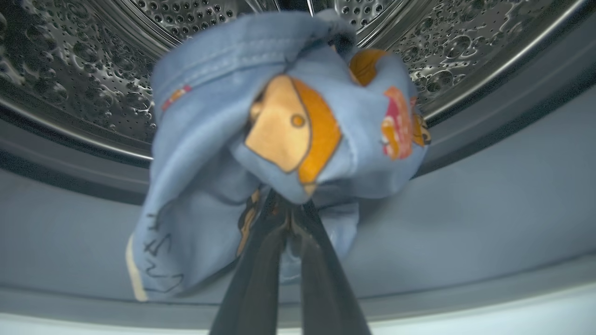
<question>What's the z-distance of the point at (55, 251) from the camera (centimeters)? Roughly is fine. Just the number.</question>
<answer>11</answer>
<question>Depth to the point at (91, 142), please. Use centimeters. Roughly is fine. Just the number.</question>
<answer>15</answer>
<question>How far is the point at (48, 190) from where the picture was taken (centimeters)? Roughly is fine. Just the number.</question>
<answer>12</answer>
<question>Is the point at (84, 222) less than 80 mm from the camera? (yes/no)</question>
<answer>No</answer>
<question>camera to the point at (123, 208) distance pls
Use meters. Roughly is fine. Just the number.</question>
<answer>0.14</answer>
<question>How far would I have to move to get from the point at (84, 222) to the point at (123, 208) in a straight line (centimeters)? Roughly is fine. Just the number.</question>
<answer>2</answer>
